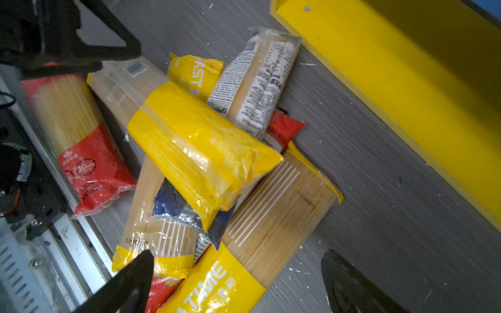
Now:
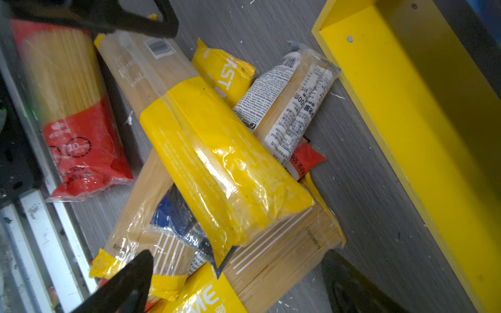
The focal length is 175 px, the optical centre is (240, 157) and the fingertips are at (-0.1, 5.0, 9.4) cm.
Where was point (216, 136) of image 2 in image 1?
[187, 123]
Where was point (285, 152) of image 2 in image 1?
[257, 125]
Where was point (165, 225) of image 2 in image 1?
[163, 212]
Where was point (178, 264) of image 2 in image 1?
[182, 246]
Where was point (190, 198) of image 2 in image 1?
[174, 181]
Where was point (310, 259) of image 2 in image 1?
[308, 220]
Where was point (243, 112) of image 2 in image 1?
[215, 101]
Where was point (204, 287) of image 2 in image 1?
[211, 263]
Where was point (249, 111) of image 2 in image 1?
[220, 99]
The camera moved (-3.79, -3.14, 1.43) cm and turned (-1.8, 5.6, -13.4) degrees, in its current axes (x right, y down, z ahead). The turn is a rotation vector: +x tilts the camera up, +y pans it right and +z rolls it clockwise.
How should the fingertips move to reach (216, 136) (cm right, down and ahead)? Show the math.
Same point in image 1: (187, 123)
Lens distortion: small
Without the rotation = (187, 123) rotated by (1.8, -5.6, 13.4) degrees = (178, 102)
Parallax in x = 178 - 216 = -38 px
Pixels from centre = 178 - 240 = -62 px
Depth = (focal length × move right - pixels from centre × move ahead) / parallax = (175 × (-3.79) - (-62) × 1.43) / (-38) = (-663.25 - (-88.66)) / (-38) = -574.59 / (-38) = 15.1 cm
Right of the camera = (x - centre x) × depth / focal length = (216 - 240) × 15.1 / 175 = -2.1 cm
Down from the camera = (y - centre y) × depth / focal length = (136 - 157) × 15.1 / 175 = -1.8 cm
Offset = (right, down, depth) - fingertips = (-2.1, -1.8, 15.1) - (-0.1, 5.0, 9.4) = (-2.0, -6.8, 5.7) cm
Is that point where the fingertips would close? no
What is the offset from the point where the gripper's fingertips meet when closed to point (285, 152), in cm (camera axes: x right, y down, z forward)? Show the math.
Same point in image 1: (257, 125)
Lens distortion: small
Without the rotation = (257, 125) rotated by (1.8, -5.6, 13.4) degrees = (248, 122)
Parallax in x = 248 - 285 = -37 px
Pixels from centre = 248 - 240 = 8 px
Depth = (focal length × move right - pixels from centre × move ahead) / parallax = (175 × (-3.79) - 8 × 1.43) / (-37) = (-663.25 - 11.44) / (-37) = -674.69 / (-37) = 18.2 cm
Right of the camera = (x - centre x) × depth / focal length = (285 - 240) × 18.2 / 175 = 4.7 cm
Down from the camera = (y - centre y) × depth / focal length = (152 - 157) × 18.2 / 175 = -0.5 cm
Offset = (right, down, depth) - fingertips = (4.7, -0.5, 18.2) - (-0.1, 5.0, 9.4) = (4.8, -5.5, 8.8) cm
Is that point where the fingertips would close? no
